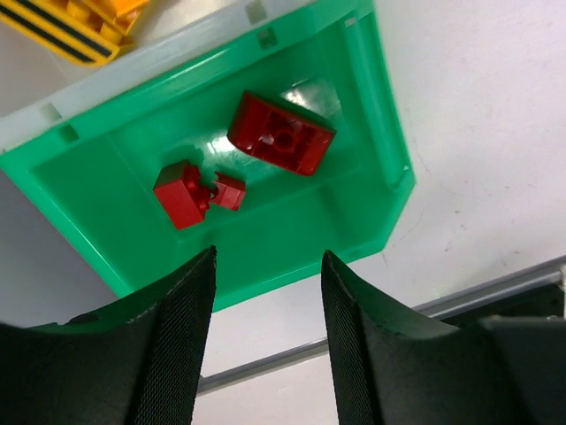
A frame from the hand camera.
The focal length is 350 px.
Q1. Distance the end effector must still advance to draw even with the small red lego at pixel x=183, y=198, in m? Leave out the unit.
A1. 0.060

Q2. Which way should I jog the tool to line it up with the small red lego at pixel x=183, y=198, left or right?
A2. left

